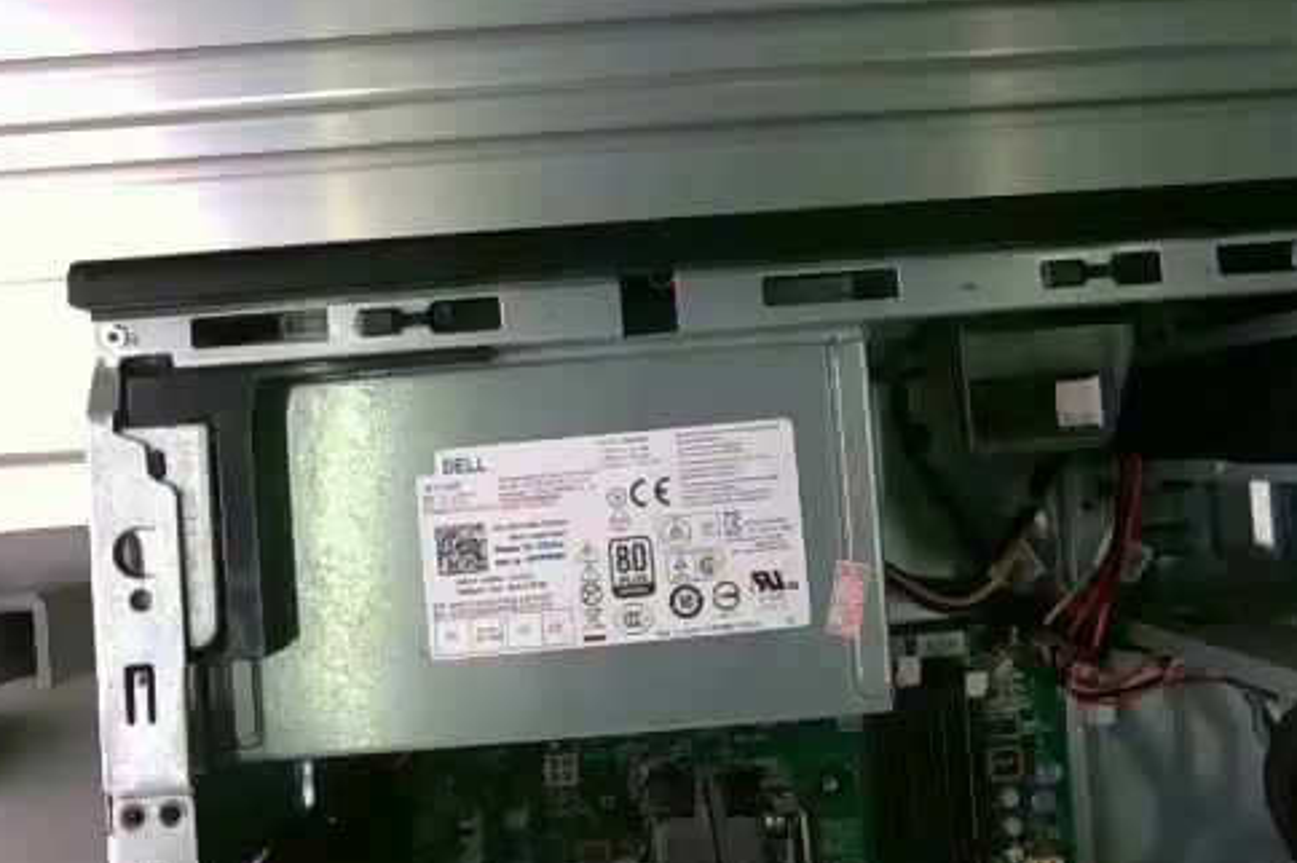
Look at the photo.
1. In this image, is the white label at (623, 537) narrower than 30 millimetres?
no
2. Depth of the white label at (623, 537) from the viewer (millimeters)? Digits only.
215
3. Measure the white label at (623, 537) for me, longest side. Answer in millimeters. Digits only.
77
